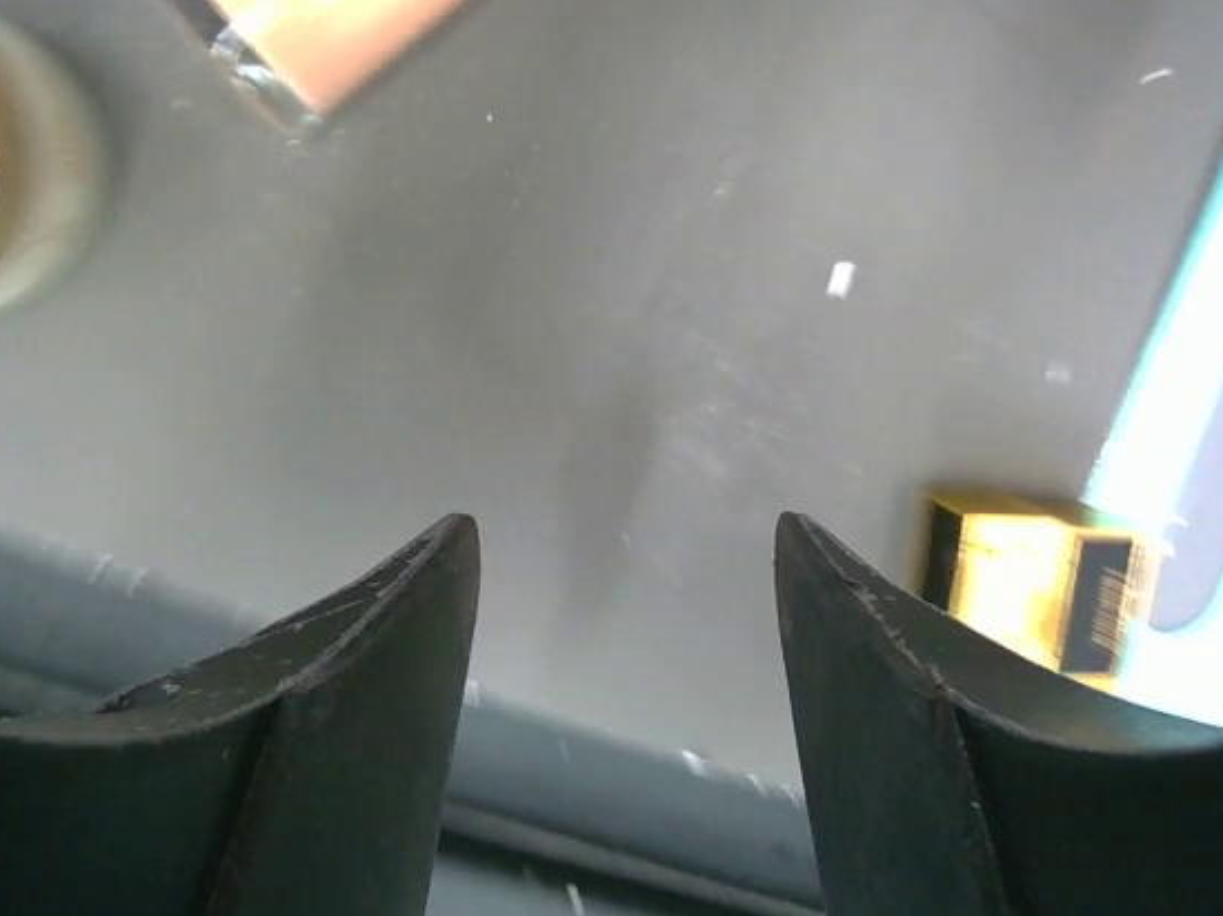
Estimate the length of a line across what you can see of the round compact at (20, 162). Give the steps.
Actual size ≈ 4.4 cm
Edge pixels: (20, 34), (20, 299)
Size in pixels = 299 − 34 = 265 px
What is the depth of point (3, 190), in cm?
12.6
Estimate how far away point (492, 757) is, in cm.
20.9
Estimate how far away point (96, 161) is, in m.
0.16
